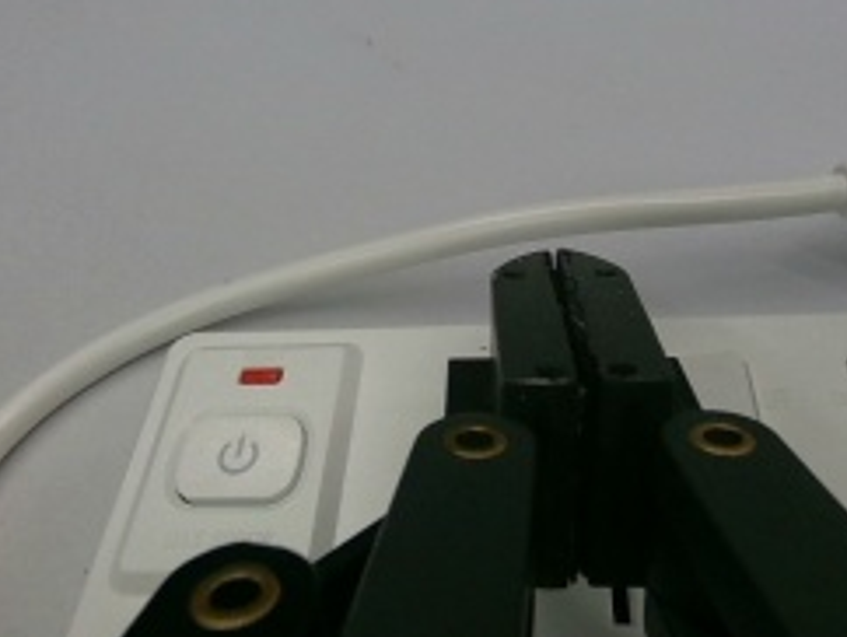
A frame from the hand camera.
Input: How far should the jaws open to grab the power button (millimetres)? Just the number.
Output: 18
Input: Need depth of the power button from the camera. Give it in millimetres. Just the number.
Output: 106
